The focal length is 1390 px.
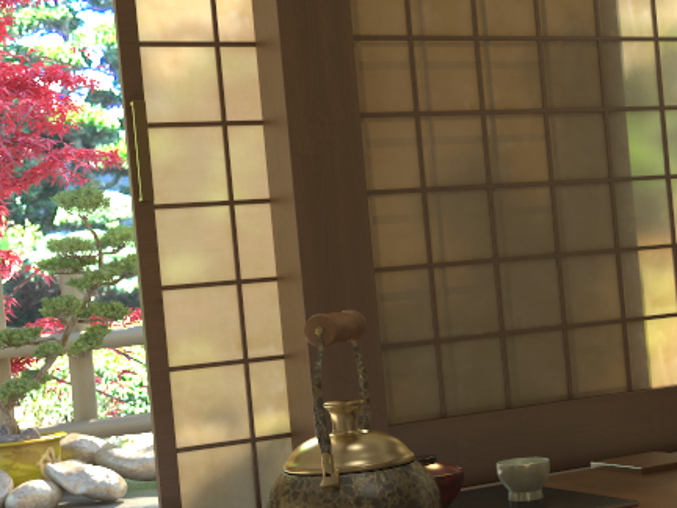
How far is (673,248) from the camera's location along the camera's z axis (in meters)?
5.01

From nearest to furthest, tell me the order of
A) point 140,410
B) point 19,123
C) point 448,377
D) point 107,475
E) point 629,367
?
point 448,377
point 629,367
point 107,475
point 19,123
point 140,410

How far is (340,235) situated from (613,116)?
1.22 meters

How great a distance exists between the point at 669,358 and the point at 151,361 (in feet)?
6.28

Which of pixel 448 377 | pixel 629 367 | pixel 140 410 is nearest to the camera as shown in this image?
pixel 448 377

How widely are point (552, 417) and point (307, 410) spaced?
913mm

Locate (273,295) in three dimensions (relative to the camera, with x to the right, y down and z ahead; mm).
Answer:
(-206, 133, 4434)

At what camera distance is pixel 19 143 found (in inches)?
275

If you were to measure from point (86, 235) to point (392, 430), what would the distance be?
6439mm

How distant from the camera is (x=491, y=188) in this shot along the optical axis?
4.68m

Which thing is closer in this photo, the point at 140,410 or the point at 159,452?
the point at 159,452

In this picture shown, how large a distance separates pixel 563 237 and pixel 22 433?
2.58 m

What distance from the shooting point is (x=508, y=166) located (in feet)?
15.5

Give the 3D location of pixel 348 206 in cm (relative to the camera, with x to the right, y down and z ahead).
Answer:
(3, -15, 435)

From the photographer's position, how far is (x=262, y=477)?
4.38m

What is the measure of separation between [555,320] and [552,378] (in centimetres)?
20

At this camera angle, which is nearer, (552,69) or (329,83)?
(329,83)

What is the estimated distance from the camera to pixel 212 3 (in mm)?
4406

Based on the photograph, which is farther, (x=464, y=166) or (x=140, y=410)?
(x=140, y=410)

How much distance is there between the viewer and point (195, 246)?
433 cm

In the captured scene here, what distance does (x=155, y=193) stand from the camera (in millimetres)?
4288

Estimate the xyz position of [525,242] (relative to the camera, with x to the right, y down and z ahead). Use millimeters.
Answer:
(640, -40, 4734)

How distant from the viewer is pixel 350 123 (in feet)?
14.3
